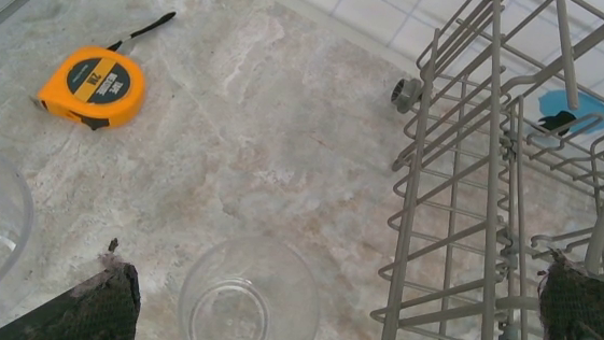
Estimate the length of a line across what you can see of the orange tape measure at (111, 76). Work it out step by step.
Physical size ≈ 6.0 cm
Opposite edges: (100, 47), (129, 120)
Size in the image = √((129 - 100)² + (120 - 47)²) = 79 px
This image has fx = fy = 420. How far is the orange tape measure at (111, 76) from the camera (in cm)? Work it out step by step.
Distance = focal length × physical size / size in the image = 420 × 6.0 / 79 = 31.9 cm
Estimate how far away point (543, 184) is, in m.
0.460
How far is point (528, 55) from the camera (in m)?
0.425
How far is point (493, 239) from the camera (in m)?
0.187
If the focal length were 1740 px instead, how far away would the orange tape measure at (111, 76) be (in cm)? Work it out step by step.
Distance = focal length × physical size / size in the image = 1740 × 6.0 / 79 = 132.2 cm
